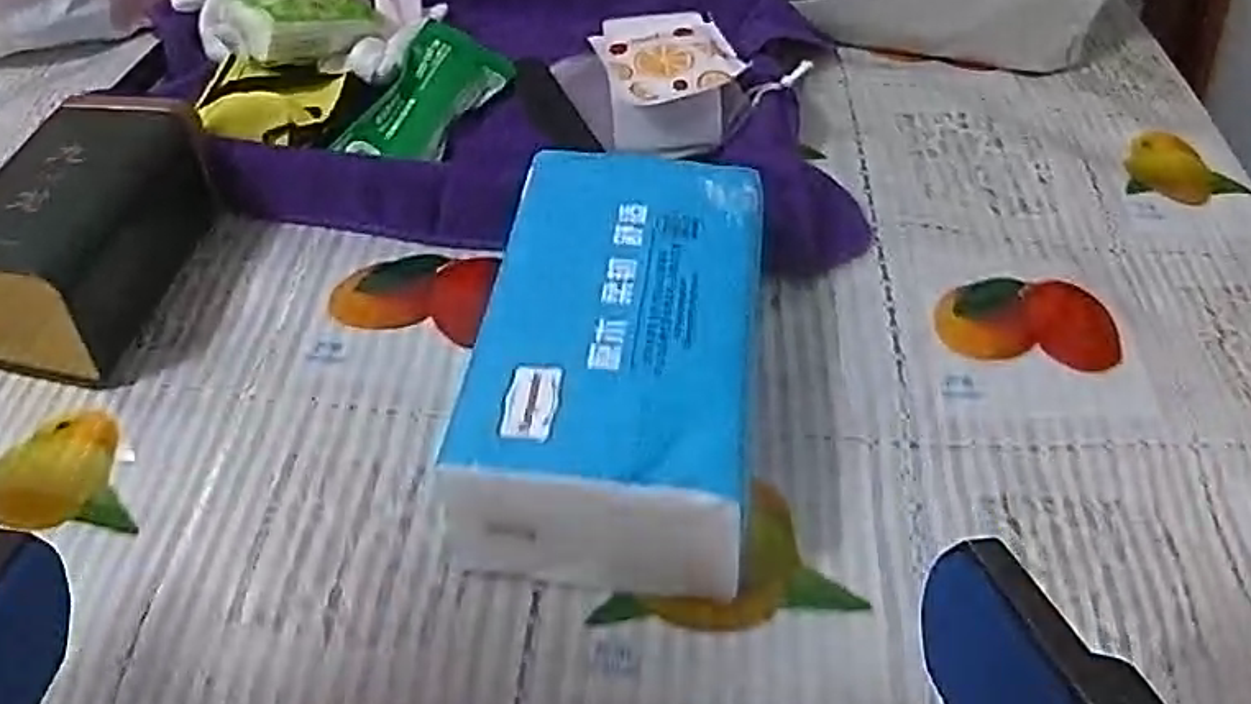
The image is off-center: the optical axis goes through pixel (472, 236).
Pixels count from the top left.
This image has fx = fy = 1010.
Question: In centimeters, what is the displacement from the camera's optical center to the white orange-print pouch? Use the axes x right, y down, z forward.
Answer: (7.4, -8.1, 45.5)

